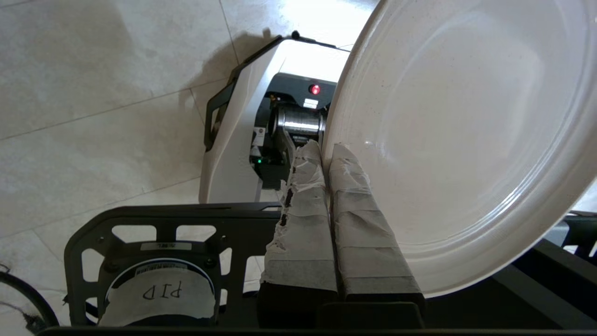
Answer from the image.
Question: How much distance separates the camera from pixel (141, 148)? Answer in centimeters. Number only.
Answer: 106.9

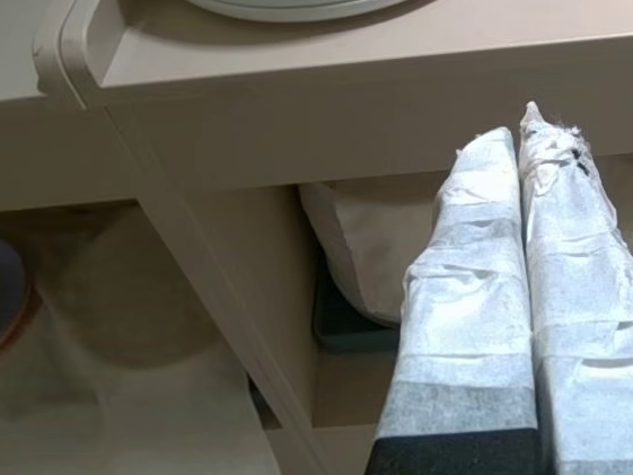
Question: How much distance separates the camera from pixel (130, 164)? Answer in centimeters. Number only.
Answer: 49.3

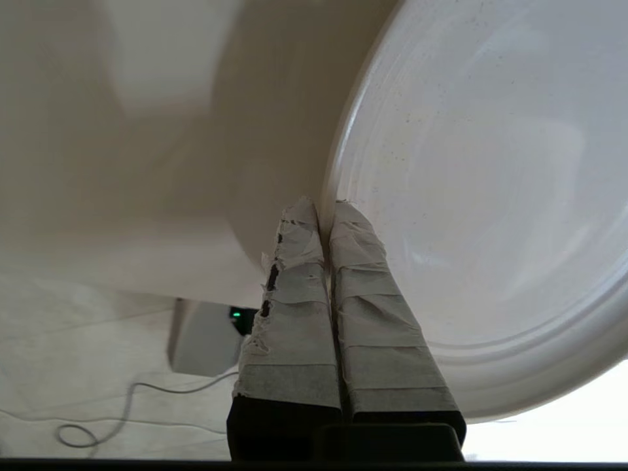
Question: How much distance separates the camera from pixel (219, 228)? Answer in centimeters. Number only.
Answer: 18.0

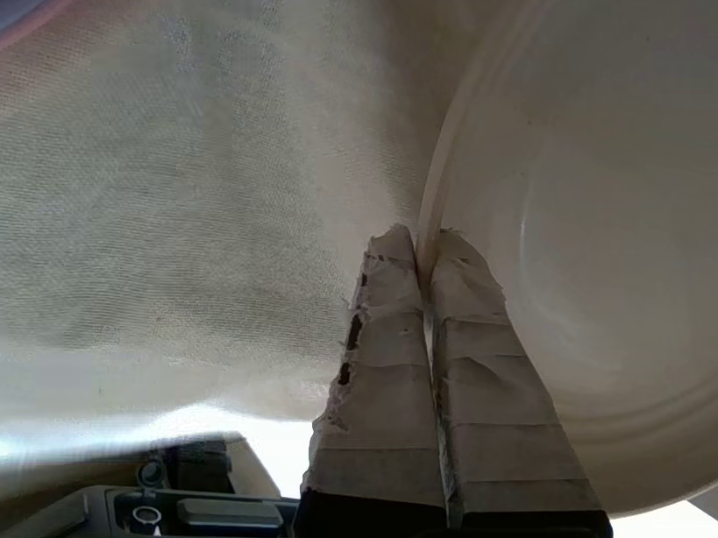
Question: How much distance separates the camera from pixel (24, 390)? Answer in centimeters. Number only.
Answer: 18.2

